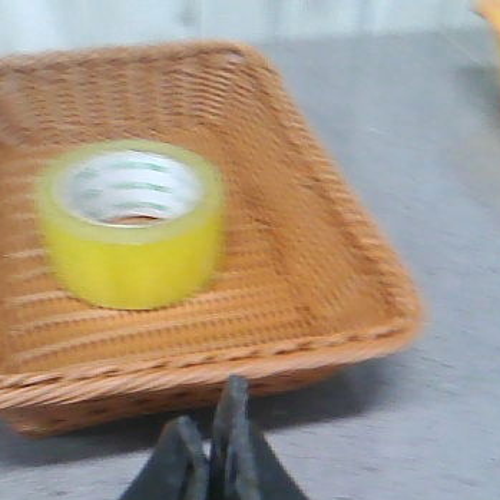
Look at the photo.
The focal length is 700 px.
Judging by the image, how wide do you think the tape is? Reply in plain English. To grasp the tape, the gripper must open about 10.2 cm.
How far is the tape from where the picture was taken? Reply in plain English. The z-distance from the camera to the tape is 46.4 cm.
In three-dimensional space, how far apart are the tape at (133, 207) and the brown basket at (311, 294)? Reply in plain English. The real-world distance between the tape at (133, 207) and the brown basket at (311, 294) is approximately 13.5 cm.
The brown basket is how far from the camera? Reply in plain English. As far as I can tell, the brown basket is 41.5 cm from the camera.
